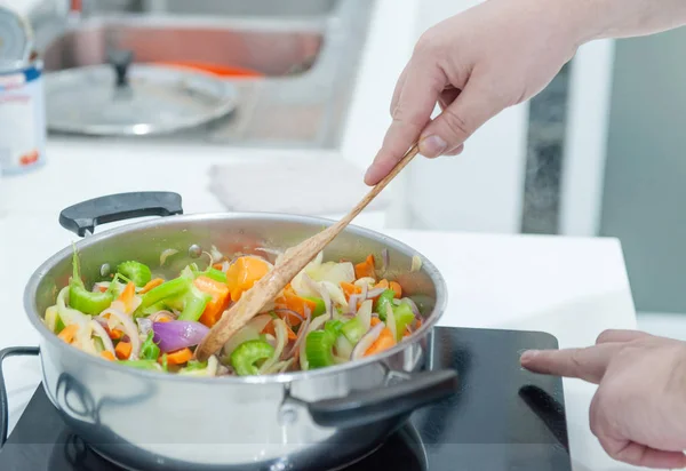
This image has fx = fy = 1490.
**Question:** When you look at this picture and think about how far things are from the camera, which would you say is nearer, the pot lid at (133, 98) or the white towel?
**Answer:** The white towel.

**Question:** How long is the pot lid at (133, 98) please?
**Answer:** 25.9 centimeters.

